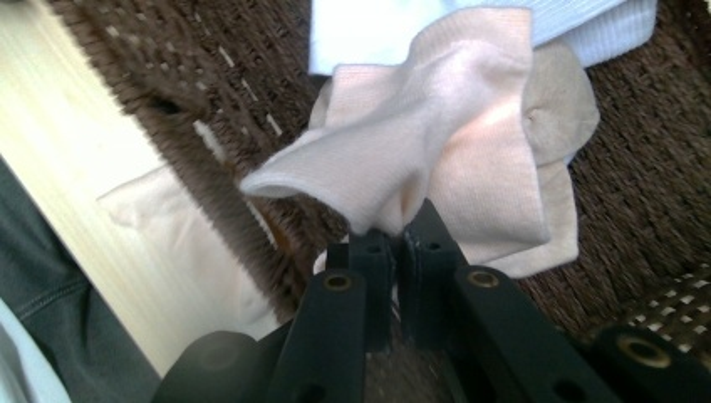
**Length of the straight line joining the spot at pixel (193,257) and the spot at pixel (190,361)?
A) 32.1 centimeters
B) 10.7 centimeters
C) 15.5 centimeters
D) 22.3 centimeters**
D

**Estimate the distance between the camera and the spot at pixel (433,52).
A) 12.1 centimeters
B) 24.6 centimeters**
A

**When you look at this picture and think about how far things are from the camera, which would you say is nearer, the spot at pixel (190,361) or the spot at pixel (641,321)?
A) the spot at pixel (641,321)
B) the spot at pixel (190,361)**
B

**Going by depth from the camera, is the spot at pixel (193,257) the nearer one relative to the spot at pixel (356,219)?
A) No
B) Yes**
A

